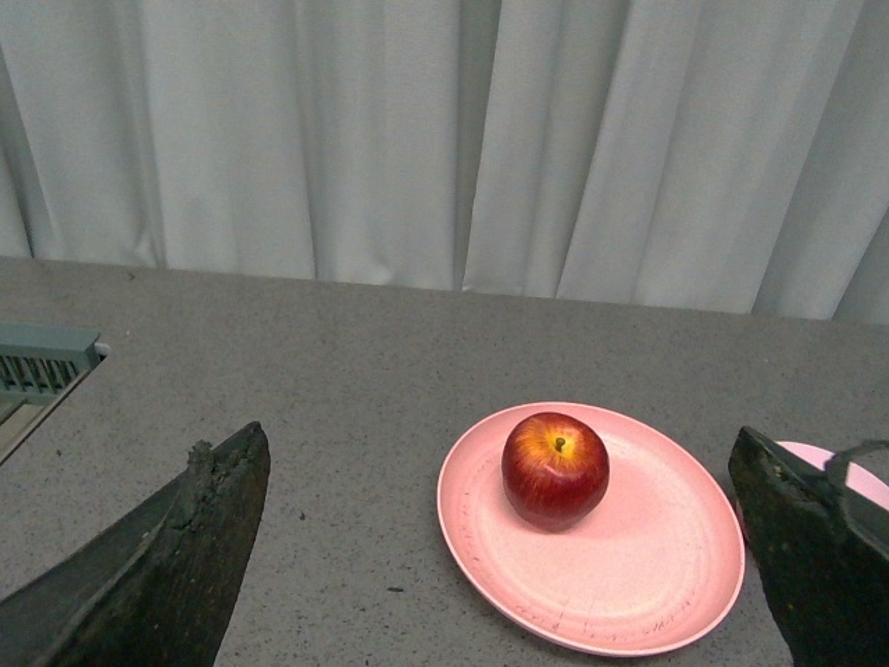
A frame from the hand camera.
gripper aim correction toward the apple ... right 6.7 centimeters, down 20.1 centimeters
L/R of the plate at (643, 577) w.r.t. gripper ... right
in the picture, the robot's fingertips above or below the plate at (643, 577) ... above
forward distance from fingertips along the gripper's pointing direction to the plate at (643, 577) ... 17.9 centimeters
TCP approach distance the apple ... 21.5 centimeters
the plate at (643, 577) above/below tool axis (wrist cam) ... down 27.6 centimeters
